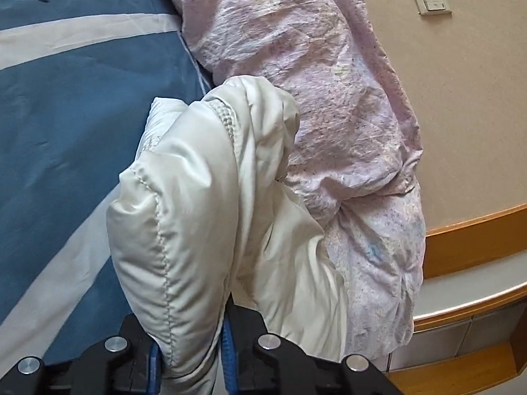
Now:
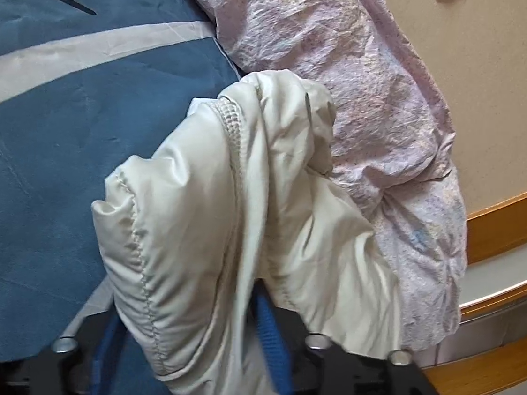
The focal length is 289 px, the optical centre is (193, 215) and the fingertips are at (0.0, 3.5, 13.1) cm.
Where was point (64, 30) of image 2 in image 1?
[9, 19]
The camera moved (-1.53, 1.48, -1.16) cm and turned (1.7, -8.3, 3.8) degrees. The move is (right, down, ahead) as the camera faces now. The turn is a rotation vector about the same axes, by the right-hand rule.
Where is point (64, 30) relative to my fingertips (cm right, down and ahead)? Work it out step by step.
Same point in image 1: (9, 19)
Lens distortion: too large to triangulate
Estimated depth: about 14.8 cm
Right of the camera: about -8.6 cm
Down from the camera: about -12.3 cm
From the fingertips = (right, down, depth) - fingertips = (-8.6, -12.3, 14.8) - (0.0, 3.5, 13.1) = (-8.6, -15.8, 1.7) cm
If I closed now, would that point be between the fingertips? no
